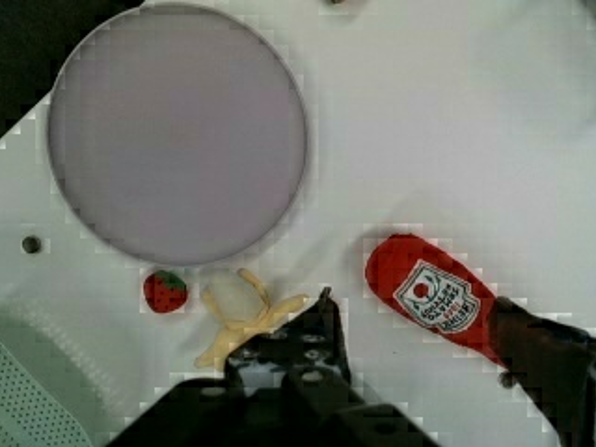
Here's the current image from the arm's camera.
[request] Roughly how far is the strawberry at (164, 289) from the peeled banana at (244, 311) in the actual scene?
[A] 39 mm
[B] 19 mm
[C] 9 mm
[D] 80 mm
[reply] D
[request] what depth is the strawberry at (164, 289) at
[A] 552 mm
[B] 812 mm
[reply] A
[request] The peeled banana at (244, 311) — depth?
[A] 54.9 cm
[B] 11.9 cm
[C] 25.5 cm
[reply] A
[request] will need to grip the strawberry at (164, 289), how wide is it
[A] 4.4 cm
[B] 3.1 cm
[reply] A
